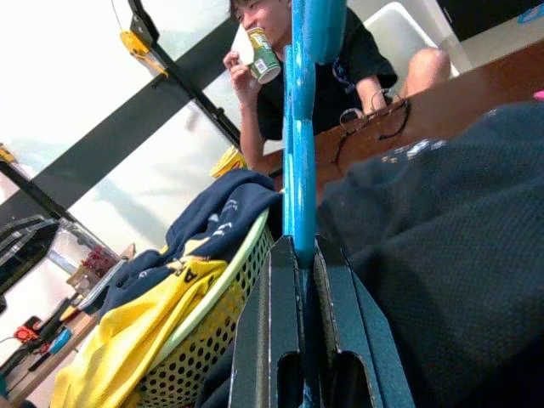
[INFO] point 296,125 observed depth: 10.1 cm
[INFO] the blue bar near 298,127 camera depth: 10.0 cm
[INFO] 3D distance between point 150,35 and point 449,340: 114.6 cm
